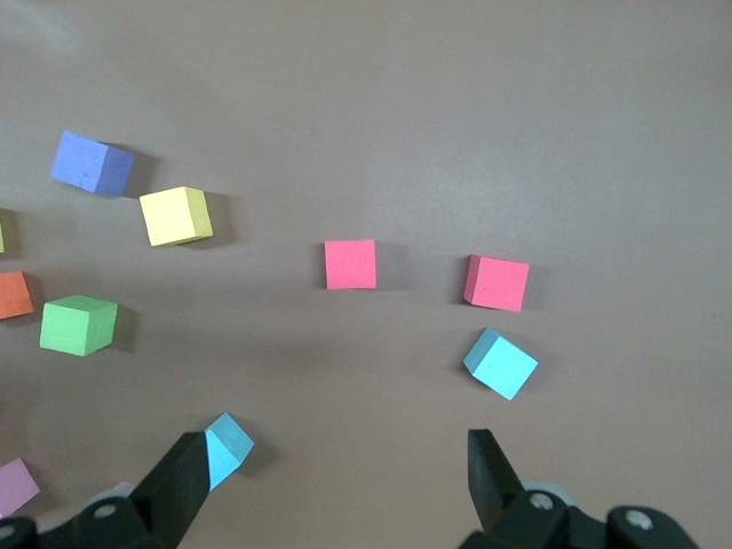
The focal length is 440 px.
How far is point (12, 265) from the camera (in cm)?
61.9
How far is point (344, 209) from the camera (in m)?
0.589
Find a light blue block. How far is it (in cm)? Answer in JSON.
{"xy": [230, 445], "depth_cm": 57.0}
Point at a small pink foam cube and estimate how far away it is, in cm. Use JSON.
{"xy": [18, 477], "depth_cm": 63.5}
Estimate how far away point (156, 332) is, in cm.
61.6
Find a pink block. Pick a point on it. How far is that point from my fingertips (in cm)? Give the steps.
Where the fingertips would meet: pixel (339, 437), depth ≈ 16.4 cm
Pink block: pixel (496, 280), depth ≈ 52.8 cm
Forward = object depth - fingertip depth = 52.8 - 16.4 = 36.4 cm
Right of the fingertips ≈ 16.4 cm
Down from the fingertips ≈ -5.4 cm
Total distance = √(forward² + right² + down²) = √(36.4² + 16.4² + (-5.4)²) = 40.3 cm
